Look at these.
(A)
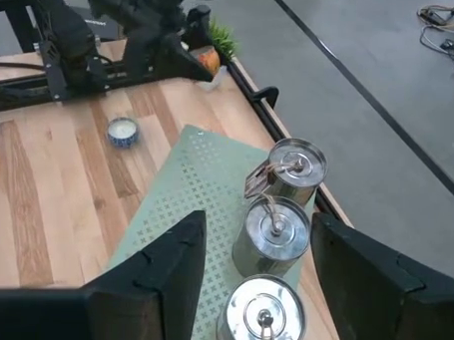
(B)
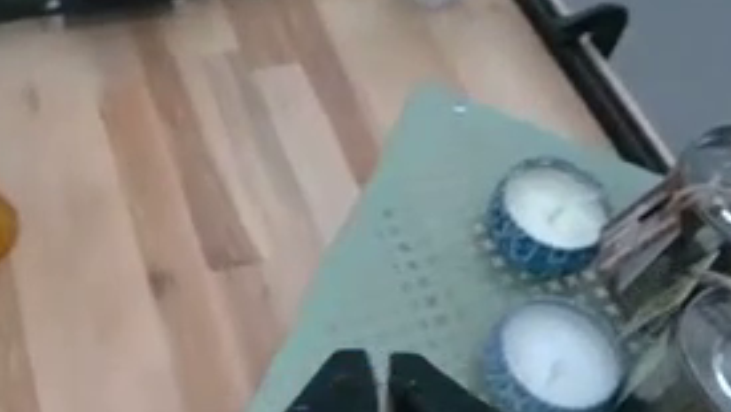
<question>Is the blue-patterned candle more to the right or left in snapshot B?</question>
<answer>right</answer>
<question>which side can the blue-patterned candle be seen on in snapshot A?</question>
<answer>left</answer>
